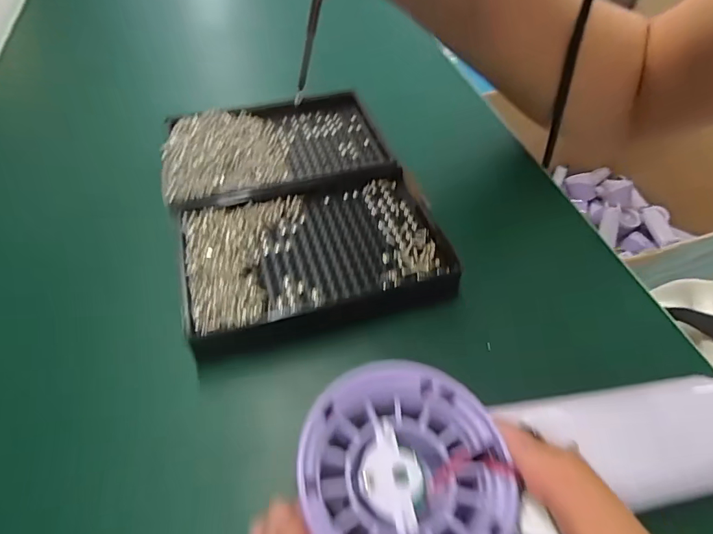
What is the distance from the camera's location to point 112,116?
0.69m

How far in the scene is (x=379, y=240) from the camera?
0.25 m

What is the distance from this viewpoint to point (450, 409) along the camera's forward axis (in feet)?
0.48

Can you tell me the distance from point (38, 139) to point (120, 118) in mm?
119

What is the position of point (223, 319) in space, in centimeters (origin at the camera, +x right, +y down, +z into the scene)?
(-6.3, 2.5, 21.0)

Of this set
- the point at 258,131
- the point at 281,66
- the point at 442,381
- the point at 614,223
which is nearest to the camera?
the point at 442,381

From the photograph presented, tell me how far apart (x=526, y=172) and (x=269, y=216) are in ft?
0.60

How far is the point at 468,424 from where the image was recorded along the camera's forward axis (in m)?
0.14

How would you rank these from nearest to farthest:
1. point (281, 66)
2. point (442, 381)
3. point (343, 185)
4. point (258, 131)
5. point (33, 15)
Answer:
point (442, 381), point (343, 185), point (258, 131), point (33, 15), point (281, 66)

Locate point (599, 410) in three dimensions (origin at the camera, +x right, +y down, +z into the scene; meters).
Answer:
(0.095, 0.056, 0.174)

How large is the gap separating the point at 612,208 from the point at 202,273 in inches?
41.66

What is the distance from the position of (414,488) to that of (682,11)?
0.30 metres

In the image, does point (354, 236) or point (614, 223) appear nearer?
point (354, 236)

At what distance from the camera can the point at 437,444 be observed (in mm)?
144

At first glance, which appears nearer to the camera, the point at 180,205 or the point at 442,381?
the point at 442,381

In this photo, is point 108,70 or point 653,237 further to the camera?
point 653,237

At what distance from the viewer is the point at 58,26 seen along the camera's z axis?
630 mm

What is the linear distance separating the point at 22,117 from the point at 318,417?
2.298 ft

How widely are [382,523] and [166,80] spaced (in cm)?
82.5

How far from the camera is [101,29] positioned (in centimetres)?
67.9

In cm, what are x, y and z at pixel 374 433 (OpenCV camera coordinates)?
(0.6, 5.4, 14.4)

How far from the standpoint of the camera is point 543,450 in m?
0.14

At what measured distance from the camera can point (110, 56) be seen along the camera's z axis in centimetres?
69.1
